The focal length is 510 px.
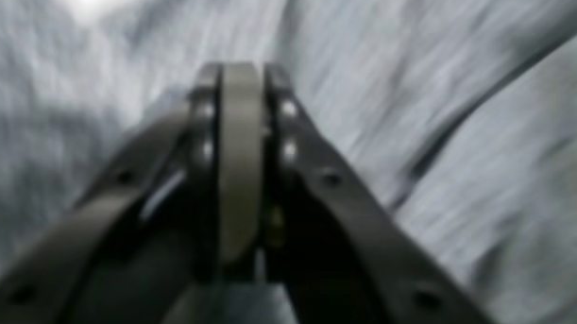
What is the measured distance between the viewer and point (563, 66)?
204 mm

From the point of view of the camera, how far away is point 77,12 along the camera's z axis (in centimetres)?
15.1

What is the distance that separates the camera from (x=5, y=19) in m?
0.144

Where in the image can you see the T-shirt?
[522, 74]

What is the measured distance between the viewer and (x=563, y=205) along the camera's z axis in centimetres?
17.9

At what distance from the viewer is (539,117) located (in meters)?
0.190

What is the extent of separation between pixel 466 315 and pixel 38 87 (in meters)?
0.129

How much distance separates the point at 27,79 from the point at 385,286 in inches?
4.86

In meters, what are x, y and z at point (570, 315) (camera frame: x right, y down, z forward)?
(0.088, 0.048, 0.173)

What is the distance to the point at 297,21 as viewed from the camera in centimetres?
16.8

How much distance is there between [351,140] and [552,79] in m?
0.090

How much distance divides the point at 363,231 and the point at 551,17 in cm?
17.4

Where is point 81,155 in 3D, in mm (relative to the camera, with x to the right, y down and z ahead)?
(-59, -2, 141)

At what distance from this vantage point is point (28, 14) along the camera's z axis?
0.147 meters

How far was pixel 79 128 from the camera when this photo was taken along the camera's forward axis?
5.62 inches
